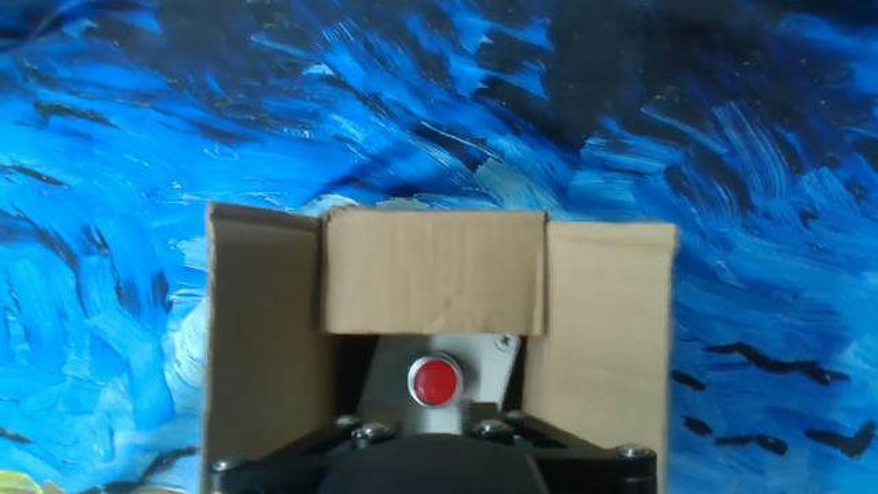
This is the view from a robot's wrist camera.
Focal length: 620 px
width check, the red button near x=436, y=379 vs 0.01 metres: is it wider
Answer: Yes
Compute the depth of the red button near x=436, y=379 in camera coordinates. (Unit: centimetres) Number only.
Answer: 32.0
